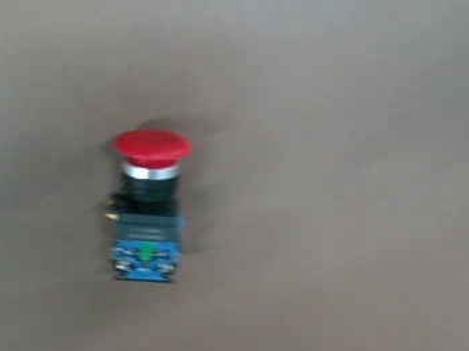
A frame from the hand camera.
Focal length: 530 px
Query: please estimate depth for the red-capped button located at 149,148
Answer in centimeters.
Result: 26.3 cm
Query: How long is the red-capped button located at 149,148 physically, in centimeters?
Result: 3.7 cm
